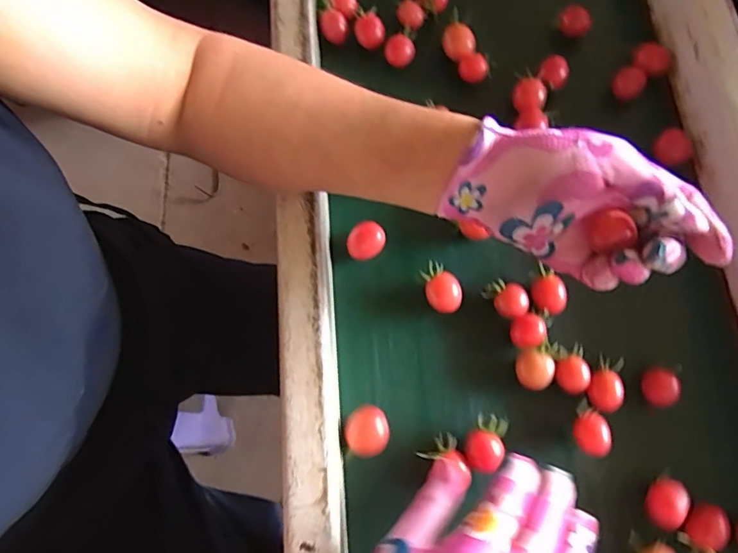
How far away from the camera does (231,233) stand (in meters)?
1.00

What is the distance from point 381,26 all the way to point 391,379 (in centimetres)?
31.2

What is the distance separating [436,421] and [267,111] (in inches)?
9.84

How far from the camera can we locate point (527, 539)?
0.27 m

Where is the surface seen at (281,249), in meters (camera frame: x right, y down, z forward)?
(-0.063, -0.019, 0.352)

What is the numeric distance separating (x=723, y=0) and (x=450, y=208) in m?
0.30

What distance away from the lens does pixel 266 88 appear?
31.7 cm

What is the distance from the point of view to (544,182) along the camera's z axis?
0.27m

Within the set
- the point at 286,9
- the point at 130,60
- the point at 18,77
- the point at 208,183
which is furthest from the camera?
the point at 208,183

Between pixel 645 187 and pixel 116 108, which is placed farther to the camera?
pixel 116 108

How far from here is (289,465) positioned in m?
0.31

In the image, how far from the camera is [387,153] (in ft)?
0.99

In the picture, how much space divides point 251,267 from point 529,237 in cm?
37.8

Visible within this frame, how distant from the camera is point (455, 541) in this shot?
26.2cm

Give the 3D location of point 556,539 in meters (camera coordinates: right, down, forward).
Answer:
(0.106, 0.149, 0.280)

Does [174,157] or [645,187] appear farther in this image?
[174,157]

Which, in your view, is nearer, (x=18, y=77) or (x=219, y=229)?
(x=18, y=77)

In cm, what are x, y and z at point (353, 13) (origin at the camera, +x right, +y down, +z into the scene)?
(-1.4, -23.8, 44.7)

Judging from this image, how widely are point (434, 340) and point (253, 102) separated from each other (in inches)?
8.56

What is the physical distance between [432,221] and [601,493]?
232mm

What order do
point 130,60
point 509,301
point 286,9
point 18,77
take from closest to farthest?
point 18,77 < point 130,60 < point 509,301 < point 286,9

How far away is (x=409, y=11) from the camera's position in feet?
1.48

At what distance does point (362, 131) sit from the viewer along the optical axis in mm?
303
